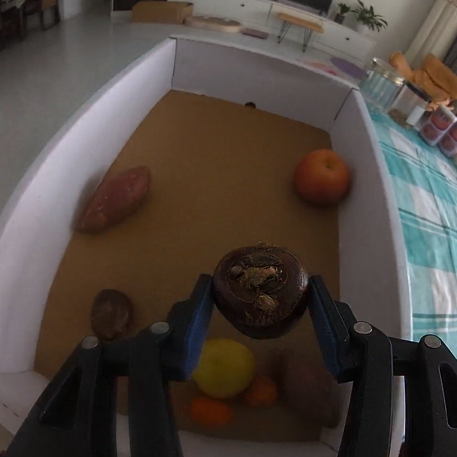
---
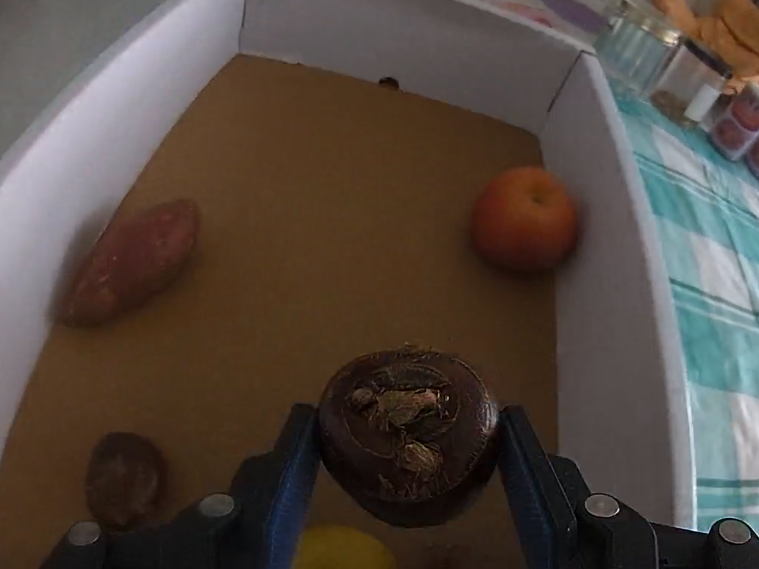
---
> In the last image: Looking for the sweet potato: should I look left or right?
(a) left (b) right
(a)
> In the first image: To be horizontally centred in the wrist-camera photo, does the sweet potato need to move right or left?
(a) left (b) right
(b)
